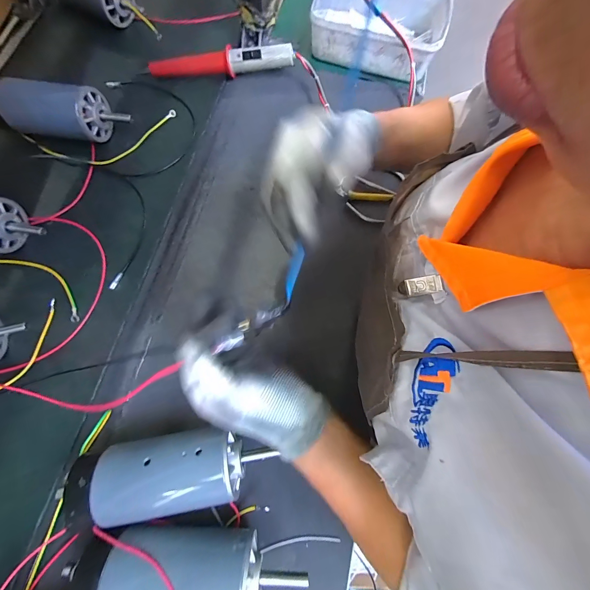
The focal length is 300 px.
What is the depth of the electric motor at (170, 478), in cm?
31.1
